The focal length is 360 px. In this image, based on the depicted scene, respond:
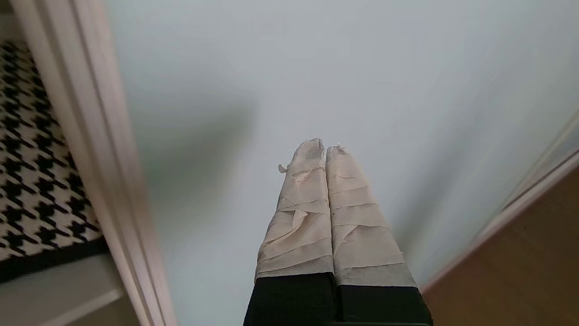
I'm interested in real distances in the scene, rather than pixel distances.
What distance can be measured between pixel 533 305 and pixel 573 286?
0.667ft

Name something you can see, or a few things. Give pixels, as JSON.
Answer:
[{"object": "door glass", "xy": [375, 64]}]

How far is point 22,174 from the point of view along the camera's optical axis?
30.3cm

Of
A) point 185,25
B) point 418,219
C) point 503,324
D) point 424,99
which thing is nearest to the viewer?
point 185,25

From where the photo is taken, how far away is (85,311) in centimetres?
33.2

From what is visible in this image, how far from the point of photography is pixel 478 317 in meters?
1.010

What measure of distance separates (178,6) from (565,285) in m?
1.469

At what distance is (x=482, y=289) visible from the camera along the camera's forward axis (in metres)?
1.068

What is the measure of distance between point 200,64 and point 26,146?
0.883 feet

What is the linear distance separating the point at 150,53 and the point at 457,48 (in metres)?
0.215

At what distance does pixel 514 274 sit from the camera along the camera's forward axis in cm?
113.4

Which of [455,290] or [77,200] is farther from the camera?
[455,290]

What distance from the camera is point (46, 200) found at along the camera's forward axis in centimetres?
30.2

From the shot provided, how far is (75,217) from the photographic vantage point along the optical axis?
0.308 metres

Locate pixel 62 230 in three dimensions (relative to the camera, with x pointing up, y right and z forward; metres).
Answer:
(-0.057, -0.194, 0.304)

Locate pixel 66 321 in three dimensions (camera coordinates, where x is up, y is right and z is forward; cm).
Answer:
(-14.4, -20.3, 32.3)

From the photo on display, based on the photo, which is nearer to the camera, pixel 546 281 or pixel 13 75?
pixel 13 75

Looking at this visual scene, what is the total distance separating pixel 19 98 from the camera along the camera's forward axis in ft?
1.149
